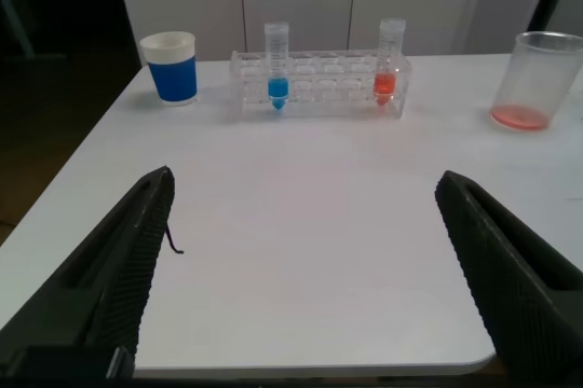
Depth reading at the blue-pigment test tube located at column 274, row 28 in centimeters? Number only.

44.0

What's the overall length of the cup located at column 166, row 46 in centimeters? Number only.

10.7

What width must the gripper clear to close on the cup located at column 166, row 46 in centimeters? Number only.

6.3

